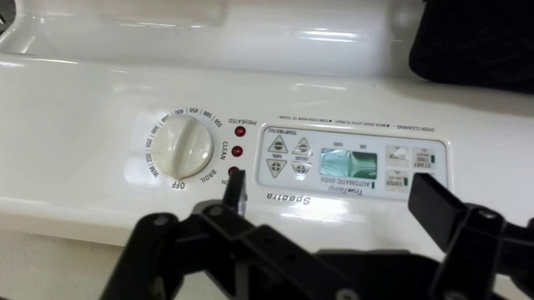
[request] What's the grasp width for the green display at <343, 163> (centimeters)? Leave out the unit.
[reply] 2.0
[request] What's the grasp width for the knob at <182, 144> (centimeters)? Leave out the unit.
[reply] 4.9
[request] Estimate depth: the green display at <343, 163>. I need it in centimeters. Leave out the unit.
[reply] 24.3
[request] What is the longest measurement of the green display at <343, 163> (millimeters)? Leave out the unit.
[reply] 43
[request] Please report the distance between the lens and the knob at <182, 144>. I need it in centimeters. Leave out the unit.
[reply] 23.8
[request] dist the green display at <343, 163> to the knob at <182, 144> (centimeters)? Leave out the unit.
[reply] 12.8
